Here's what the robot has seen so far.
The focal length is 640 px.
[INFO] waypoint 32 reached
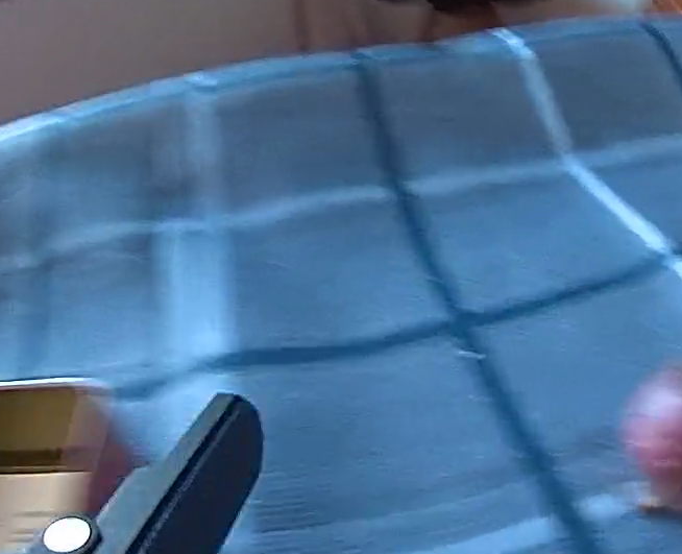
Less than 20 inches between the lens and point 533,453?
Yes.
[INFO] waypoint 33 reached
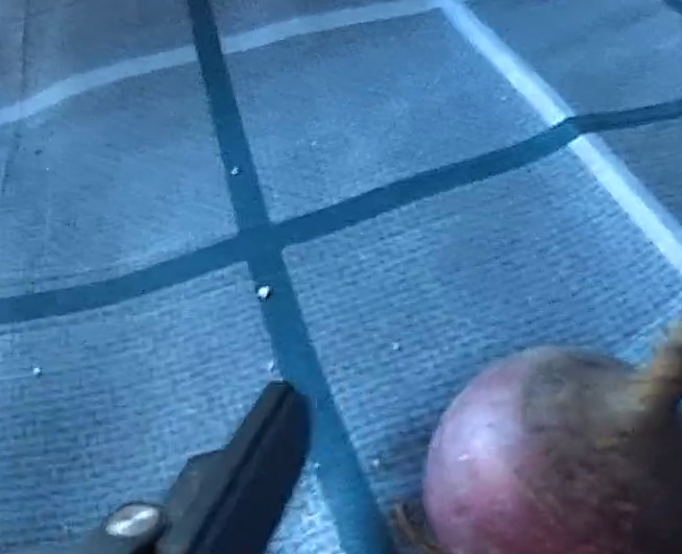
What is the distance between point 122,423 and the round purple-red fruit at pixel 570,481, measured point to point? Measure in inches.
4.4
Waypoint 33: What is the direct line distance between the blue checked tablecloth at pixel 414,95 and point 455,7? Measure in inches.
2.5
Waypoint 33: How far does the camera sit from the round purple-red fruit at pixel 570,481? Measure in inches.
3.3
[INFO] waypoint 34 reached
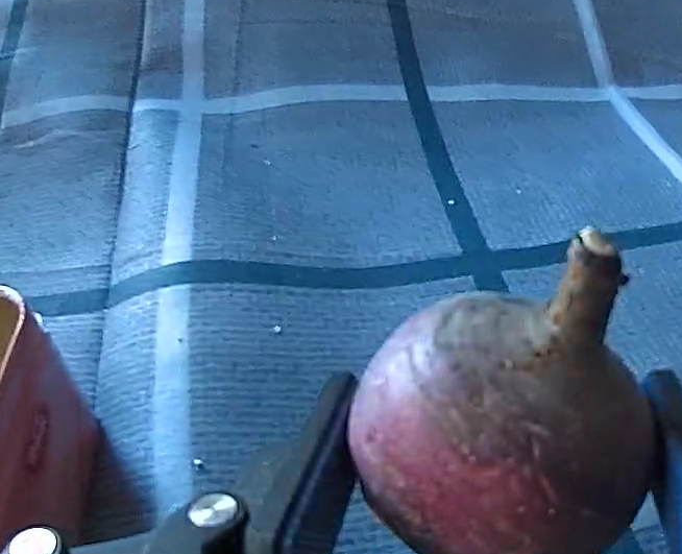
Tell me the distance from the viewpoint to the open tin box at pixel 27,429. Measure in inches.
5.2
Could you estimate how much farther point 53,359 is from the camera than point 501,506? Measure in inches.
2.7
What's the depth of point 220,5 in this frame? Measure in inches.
11.5
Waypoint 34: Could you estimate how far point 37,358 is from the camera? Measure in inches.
5.5
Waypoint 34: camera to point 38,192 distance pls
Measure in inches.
9.7
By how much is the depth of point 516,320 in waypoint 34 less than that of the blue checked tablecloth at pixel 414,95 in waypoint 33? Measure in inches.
4.8
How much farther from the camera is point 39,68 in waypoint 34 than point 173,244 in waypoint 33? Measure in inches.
3.6
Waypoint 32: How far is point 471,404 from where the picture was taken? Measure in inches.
8.9
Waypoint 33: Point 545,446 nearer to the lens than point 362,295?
Yes.
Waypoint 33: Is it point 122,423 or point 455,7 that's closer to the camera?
point 122,423
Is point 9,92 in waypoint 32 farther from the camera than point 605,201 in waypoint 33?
Yes.
